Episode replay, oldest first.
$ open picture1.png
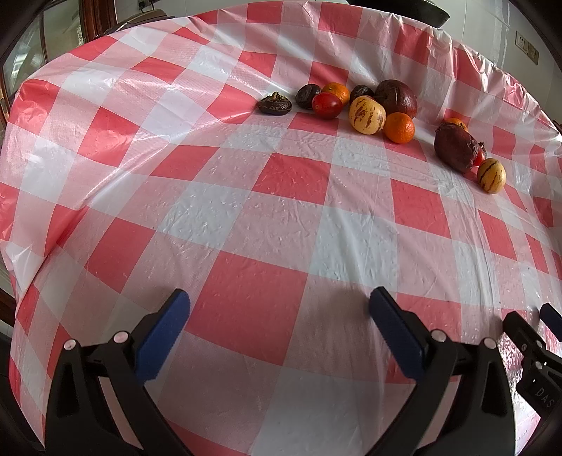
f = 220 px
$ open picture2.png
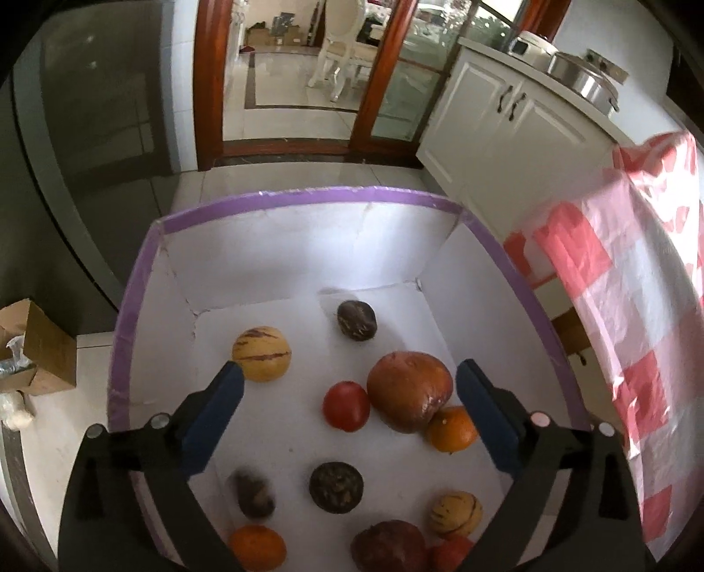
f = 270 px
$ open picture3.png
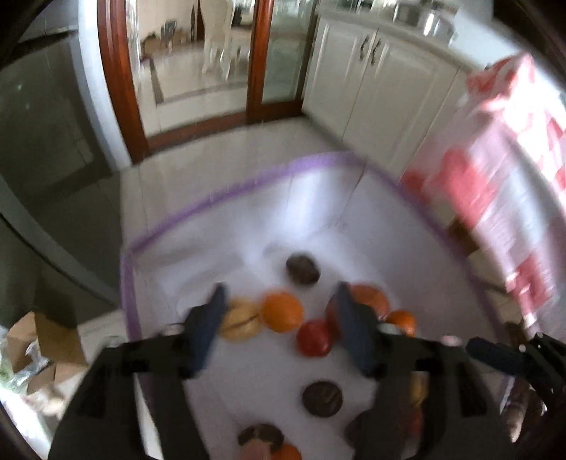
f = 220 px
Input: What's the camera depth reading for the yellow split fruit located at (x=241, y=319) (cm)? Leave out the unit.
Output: 18
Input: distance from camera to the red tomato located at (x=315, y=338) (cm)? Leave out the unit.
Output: 18
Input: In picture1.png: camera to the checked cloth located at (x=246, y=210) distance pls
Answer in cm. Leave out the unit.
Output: 15
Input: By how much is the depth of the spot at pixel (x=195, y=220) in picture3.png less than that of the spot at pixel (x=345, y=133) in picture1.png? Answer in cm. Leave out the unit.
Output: 7
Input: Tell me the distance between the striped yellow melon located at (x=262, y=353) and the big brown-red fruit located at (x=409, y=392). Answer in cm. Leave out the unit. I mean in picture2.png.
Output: 10
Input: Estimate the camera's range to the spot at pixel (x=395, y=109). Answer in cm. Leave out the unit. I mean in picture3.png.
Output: 69
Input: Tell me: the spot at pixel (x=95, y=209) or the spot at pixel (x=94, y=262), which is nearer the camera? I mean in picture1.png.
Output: spot at pixel (x=94, y=262)
